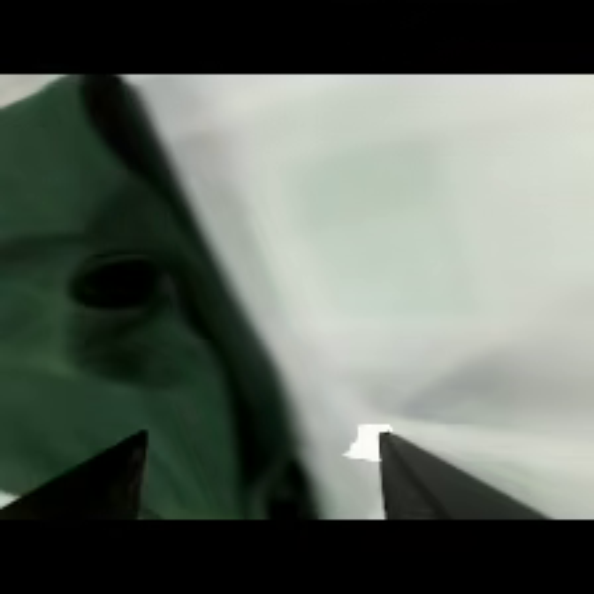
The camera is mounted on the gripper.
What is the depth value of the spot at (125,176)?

Approximately 7 inches

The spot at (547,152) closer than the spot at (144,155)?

Yes

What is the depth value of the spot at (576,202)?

Approximately 5 inches

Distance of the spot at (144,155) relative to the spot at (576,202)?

Approximately 4 inches

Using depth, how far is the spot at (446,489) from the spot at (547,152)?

Approximately 3 inches

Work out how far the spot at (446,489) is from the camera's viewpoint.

Approximately 6 inches

